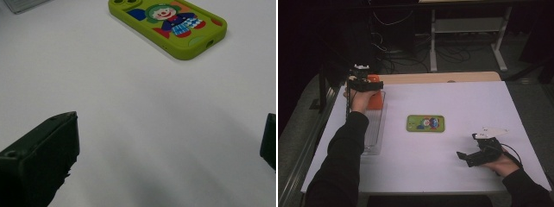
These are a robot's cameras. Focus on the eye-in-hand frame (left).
What distance is the green case at (168, 26) from the camera at in inches? Round it.

8

In terms of depth, which comes first from the camera: the point at (202, 70) or the point at (11, 76)?

point at (202, 70)

Taking 8.7 inches as the threshold, is the point at (238, 165) beyond it from the camera? Answer yes or no.

No

What's the distance from my viewpoint to the point at (97, 53) in inches? Round it.

8

need distance the point at (238, 165) to the green case at (168, 26)
Answer in inches. Round it.

6

how far between the point at (202, 70) and the point at (97, 53)
Answer in inches. Round it.

5

